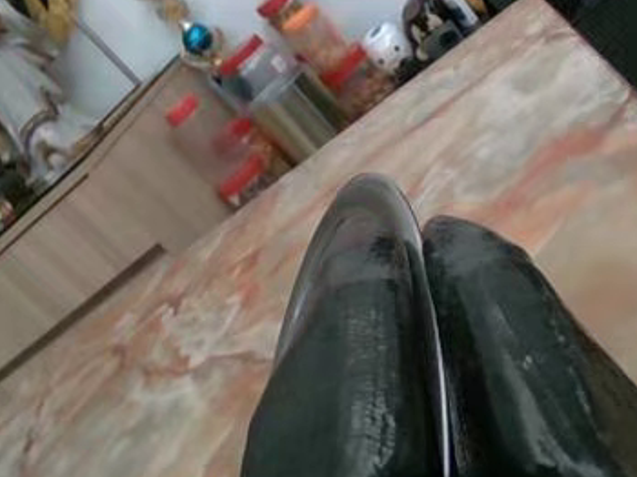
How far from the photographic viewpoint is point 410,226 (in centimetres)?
9.7

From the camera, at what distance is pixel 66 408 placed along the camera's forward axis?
0.835 metres

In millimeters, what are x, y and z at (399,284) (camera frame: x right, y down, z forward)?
(8, 5, 76)

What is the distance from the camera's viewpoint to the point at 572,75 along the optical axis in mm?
557

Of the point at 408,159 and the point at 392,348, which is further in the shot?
the point at 408,159

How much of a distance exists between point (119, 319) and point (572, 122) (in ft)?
2.150

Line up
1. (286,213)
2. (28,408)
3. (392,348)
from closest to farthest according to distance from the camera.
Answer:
(392,348), (286,213), (28,408)

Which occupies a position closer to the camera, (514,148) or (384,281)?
(384,281)

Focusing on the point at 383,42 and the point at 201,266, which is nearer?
the point at 201,266

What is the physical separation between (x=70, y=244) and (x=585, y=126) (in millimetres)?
913

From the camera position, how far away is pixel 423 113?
73.3 cm

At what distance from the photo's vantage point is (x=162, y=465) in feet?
1.841

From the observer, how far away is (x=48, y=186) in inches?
47.11

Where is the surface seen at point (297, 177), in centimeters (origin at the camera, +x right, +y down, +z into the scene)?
(-2.5, -7.4, 86.8)

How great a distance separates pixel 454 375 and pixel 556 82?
54.4 centimetres

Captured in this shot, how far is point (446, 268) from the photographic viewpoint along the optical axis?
0.259ft

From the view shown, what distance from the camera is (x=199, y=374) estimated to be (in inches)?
25.13

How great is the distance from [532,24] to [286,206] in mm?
324

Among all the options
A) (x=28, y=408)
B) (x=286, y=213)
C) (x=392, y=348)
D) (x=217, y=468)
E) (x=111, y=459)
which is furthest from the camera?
(x=28, y=408)

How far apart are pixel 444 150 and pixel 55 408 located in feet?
1.811

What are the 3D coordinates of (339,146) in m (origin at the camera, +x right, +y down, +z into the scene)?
(0.024, -0.108, 0.846)

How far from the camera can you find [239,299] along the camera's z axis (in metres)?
0.704

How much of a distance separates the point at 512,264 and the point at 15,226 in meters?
1.212
